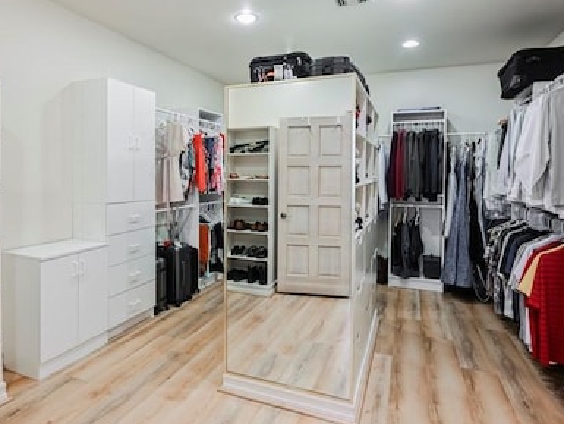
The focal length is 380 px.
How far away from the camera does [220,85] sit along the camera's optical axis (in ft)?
18.4

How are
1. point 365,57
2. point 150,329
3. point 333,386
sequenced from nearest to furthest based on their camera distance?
point 333,386
point 150,329
point 365,57

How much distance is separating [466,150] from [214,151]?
9.37 ft

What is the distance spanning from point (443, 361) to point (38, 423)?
8.69ft

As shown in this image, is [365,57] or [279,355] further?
[365,57]

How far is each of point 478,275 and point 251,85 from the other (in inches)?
136

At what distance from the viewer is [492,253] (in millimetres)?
3605

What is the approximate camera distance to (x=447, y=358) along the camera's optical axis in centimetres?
303

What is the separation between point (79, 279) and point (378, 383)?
7.17 feet

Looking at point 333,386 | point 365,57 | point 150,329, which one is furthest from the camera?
point 365,57

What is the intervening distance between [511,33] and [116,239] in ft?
12.9

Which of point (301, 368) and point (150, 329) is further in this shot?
point (150, 329)

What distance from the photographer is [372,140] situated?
361 centimetres

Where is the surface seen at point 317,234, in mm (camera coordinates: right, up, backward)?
(214, -133, -2510)

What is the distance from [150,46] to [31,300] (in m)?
2.71

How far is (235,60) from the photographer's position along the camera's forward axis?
4.36 metres

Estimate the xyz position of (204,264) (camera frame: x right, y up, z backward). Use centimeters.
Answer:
(-95, -61, -452)

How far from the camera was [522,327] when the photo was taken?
10.0ft

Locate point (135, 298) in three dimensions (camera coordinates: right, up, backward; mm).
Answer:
(-1300, -748, -3309)

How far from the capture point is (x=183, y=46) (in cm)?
379

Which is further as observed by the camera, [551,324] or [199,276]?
[199,276]

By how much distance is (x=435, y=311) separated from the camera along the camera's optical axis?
158 inches

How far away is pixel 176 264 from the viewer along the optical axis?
385 cm
